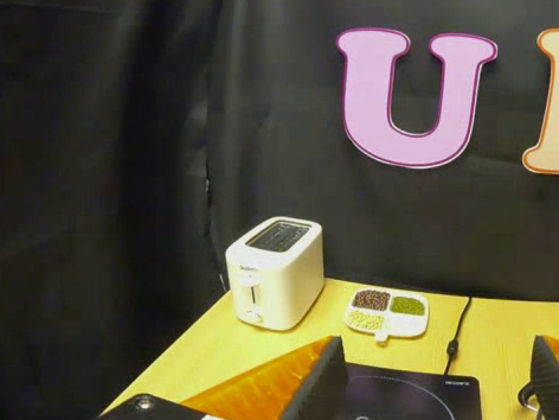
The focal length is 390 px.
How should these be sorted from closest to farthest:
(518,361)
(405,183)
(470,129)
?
(518,361) → (470,129) → (405,183)

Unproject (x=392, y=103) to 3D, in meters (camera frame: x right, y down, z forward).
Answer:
(0.204, -0.226, 0.659)

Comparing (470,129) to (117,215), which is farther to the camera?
(117,215)

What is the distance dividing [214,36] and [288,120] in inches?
12.06

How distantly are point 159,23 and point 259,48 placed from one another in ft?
0.789

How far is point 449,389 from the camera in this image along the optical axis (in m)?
0.425

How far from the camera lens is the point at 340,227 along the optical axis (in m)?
0.793

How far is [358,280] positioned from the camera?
814 millimetres

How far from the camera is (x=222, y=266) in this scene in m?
0.971

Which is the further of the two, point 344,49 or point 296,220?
point 296,220

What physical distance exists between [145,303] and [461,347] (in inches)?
25.55

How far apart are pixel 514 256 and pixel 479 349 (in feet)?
0.771

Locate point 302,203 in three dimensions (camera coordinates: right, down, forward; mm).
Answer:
(50, -16, 819)

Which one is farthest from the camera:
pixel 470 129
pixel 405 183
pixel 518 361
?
pixel 405 183

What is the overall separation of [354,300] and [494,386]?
0.332 meters

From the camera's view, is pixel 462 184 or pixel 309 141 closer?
pixel 462 184

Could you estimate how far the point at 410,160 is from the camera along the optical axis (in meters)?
0.678

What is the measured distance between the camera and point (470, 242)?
674mm

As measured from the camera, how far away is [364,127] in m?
0.702

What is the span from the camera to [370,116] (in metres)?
0.689

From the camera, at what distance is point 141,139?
29.15 inches

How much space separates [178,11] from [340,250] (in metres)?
0.687

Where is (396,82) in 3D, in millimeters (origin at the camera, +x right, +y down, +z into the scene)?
(205, -269, 642)
